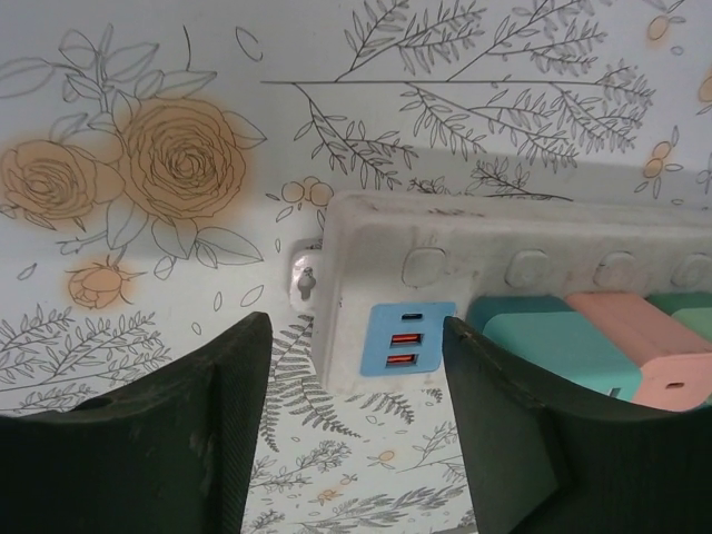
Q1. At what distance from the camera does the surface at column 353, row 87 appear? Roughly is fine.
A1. 147 mm

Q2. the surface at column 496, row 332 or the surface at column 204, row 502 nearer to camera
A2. the surface at column 204, row 502

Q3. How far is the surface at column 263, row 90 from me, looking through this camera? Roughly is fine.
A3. 141 mm

